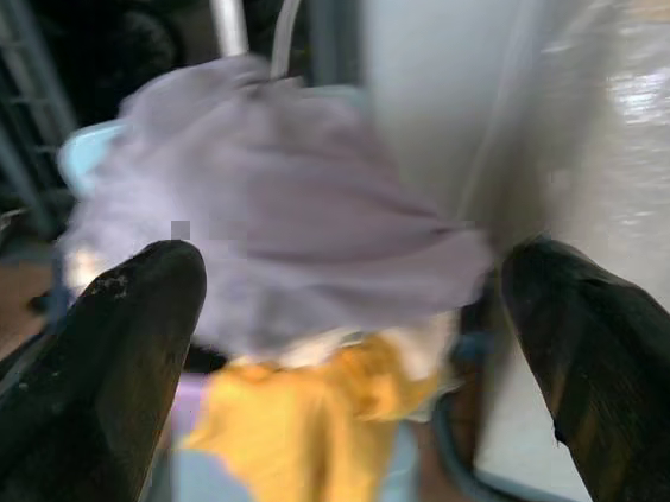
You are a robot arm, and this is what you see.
Question: Need the farther of the surface at (442, 17) and the surface at (509, 266) from the camera.
1. the surface at (509, 266)
2. the surface at (442, 17)
Answer: 2

Question: Need the farther of the surface at (661, 76) and the surface at (321, 290) from the camera.
1. the surface at (661, 76)
2. the surface at (321, 290)
Answer: 1

Question: Need the farther of the surface at (189, 260) and the surface at (642, 143) from the camera.
1. the surface at (189, 260)
2. the surface at (642, 143)
Answer: 2

Question: From the camera, how far is the surface at (383, 214)?
1. 0.778 m
2. 0.473 m
3. 0.287 m
4. 0.174 m
Answer: 3

Question: Estimate, in the real 3D scene, the distance from the surface at (442, 17) to the surface at (509, 266).
1. 0.863 m
2. 2.377 m
3. 1.210 m
4. 1.696 m
Answer: 1

